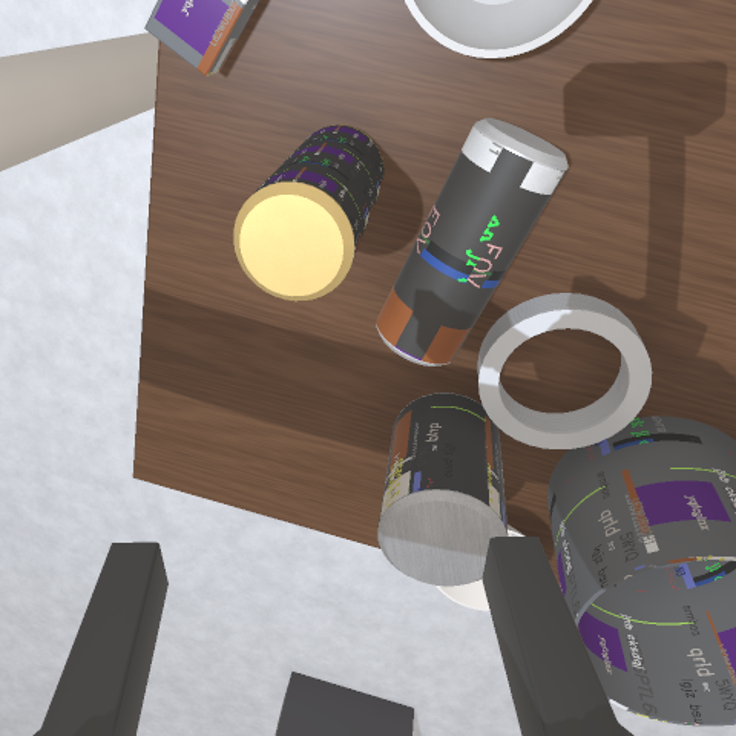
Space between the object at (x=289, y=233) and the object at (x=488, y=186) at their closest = 3.0 cm
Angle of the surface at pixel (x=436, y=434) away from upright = 0°
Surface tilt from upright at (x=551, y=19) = 24°
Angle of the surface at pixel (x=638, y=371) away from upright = 90°
